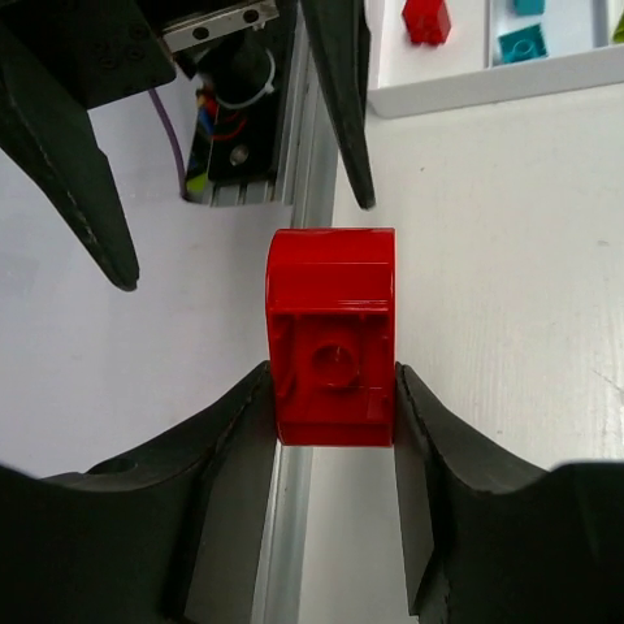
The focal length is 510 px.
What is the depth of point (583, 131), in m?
0.366
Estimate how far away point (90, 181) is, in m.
0.171
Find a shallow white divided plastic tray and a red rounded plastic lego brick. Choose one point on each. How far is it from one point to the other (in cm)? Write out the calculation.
Shallow white divided plastic tray: at (408, 68), depth ≈ 43.3 cm
Red rounded plastic lego brick: at (328, 276), depth ≈ 12.9 cm
Offset across the image ≈ 21.0 cm
Depth offset = 43.3 - 12.9 = 30.4 cm
Straight-line distance = √(offset across the image² + depth offset²) = √(21.0² + 30.4²) = 36.9 cm
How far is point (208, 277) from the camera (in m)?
0.451
